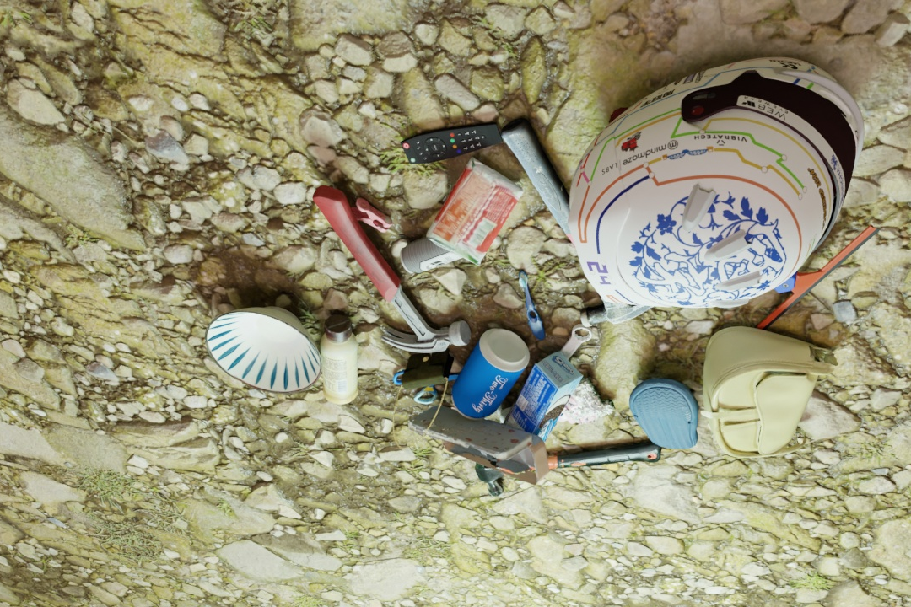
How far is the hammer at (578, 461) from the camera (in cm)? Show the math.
Edges: (479, 477), (660, 446)
Physical size parallel to the image plane ≈ 31.7 cm
Size in the image = √((660 - 479)² + (477 - 446)²) = 184 px
Focal length ≈ 770 px
Distance = focal length · physical size / size in the image = 770 · 31.7 / 184 = 132.7 cm
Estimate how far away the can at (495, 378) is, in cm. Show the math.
Edges: (516, 334), (462, 413)
Physical size parallel to the image plane ≈ 14.6 cm
Size in the image = √((516 - 462)² + (413 - 334)²) = 96 px
Distance = focal length · physical size / size in the image = 770 · 14.6 / 96 = 117.1 cm
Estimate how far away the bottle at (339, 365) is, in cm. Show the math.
Edges: (339, 314), (339, 405)
Physical size parallel to the image plane ≈ 14.2 cm
Size in the image = 405 - 314 = 91 px
Distance = focal length · physical size / size in the image = 770 · 14.2 / 91 = 120.2 cm
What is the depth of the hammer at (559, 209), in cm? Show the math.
Edges: (501, 130), (627, 320)
Physical size parallel to the image plane ≈ 29.1 cm
Size in the image = √((627 - 501)² + (320 - 130)²) = 228 px
Distance = focal length · physical size / size in the image = 770 · 29.1 / 228 = 98.3 cm
